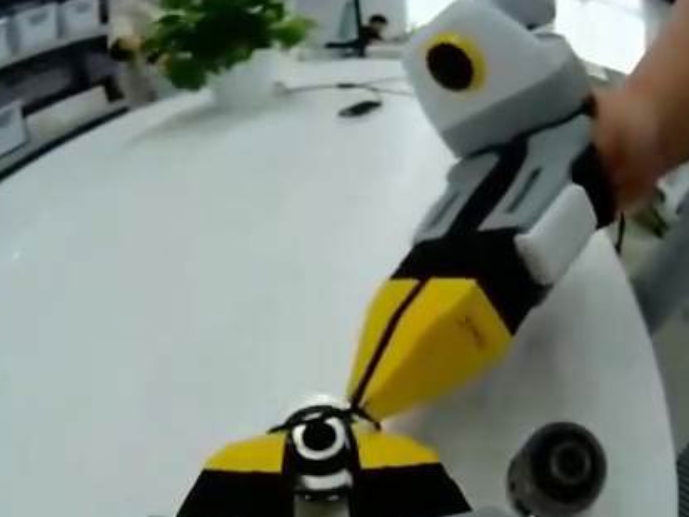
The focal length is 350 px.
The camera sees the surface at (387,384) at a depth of 0.10 m.
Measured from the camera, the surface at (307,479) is 0.11 m away.
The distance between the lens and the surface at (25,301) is 0.21 m.
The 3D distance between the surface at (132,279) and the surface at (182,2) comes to 0.67 m.
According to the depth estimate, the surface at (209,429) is 0.14 m from the camera.
